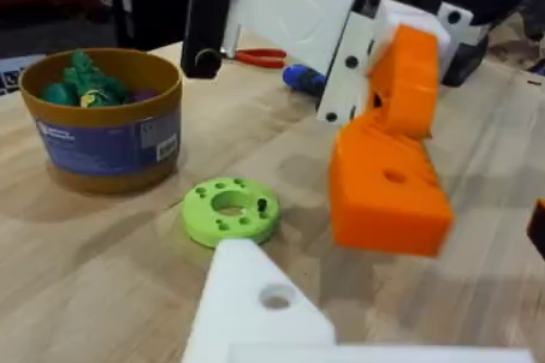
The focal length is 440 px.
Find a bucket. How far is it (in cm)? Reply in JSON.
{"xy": [111, 144], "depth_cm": 38.3}
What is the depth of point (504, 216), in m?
0.48
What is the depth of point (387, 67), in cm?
20.0
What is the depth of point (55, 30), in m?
1.46
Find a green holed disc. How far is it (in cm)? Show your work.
Location: (231, 209)
Edge pixels: (183, 215), (279, 207)
Span in pixels = sqrt((279 - 183)^2 + (215 - 207)^2) = 96 px
Real span: about 8.5 cm
Depth = focal length * real span / span in pixels = 440 * 8.5 / 96 = 39.0 cm
